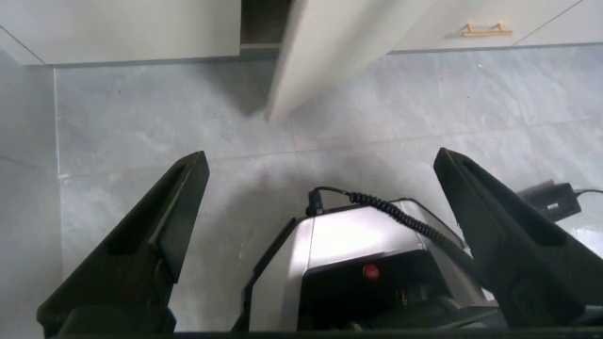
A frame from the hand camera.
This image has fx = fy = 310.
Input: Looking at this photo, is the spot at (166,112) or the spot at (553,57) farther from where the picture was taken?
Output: spot at (553,57)
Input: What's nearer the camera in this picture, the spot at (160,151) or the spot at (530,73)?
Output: spot at (160,151)
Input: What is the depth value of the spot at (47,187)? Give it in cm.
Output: 64.4
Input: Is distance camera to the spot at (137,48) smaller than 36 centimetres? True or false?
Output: False.
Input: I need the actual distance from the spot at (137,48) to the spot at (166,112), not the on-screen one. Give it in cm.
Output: 17.7
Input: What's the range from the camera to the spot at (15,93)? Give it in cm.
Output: 57.4
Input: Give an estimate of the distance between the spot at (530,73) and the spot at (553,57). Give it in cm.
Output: 15.0
